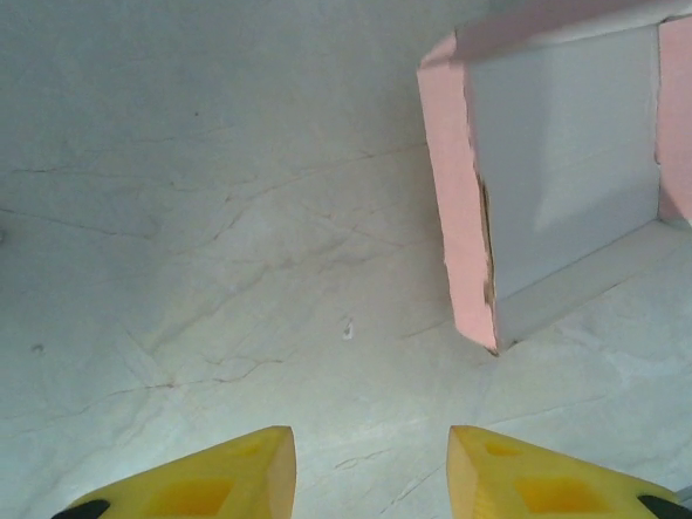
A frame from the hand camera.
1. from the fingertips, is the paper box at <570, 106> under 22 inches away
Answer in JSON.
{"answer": true}
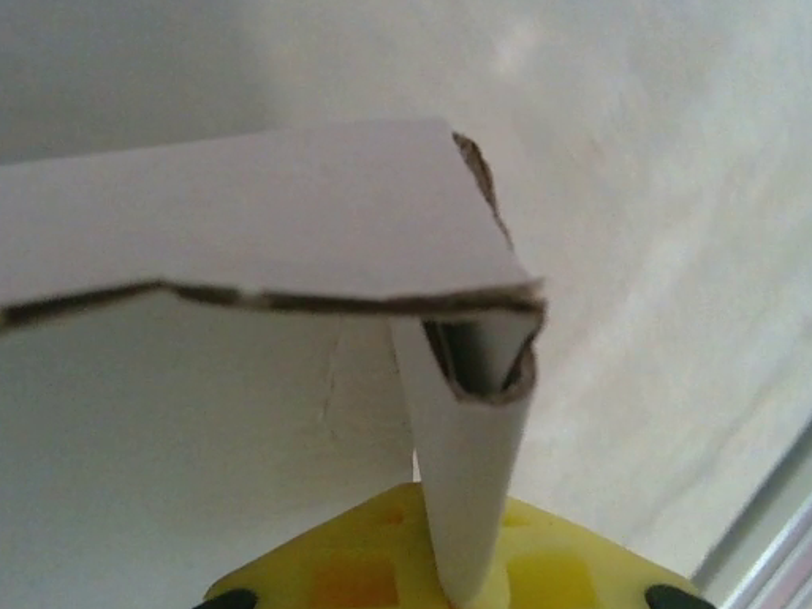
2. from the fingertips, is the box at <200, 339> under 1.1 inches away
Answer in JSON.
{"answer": false}
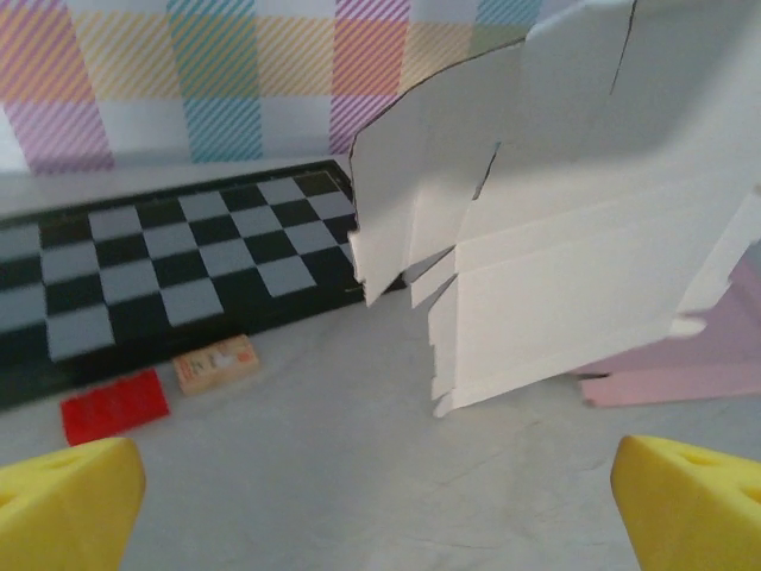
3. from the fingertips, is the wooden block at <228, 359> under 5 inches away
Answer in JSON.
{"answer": false}
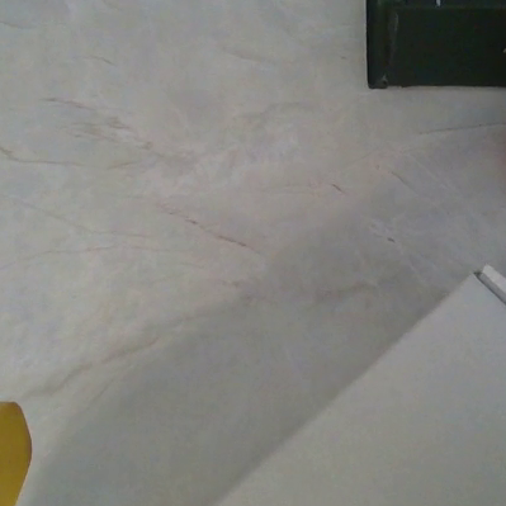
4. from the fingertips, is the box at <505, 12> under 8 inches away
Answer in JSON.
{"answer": true}
